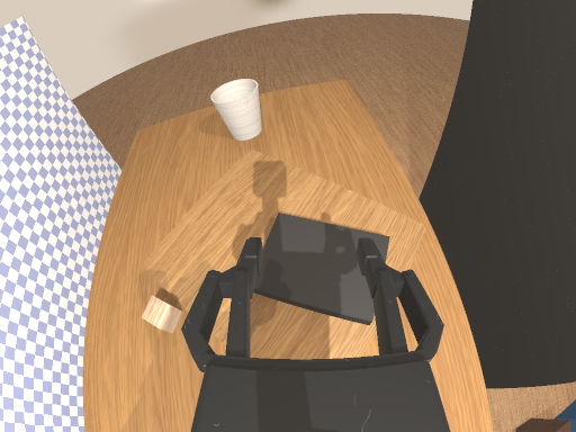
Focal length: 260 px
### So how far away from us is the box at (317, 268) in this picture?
Close to 28.8 cm.

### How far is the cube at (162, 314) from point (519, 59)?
77.4 cm or so.

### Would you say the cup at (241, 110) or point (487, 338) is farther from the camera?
Point (487, 338).

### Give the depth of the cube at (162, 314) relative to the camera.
That's 27.1 cm.

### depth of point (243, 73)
Somewhere near 241.9 cm.

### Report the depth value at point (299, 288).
About 27.8 cm.

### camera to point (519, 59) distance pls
Maybe 32.5 cm.

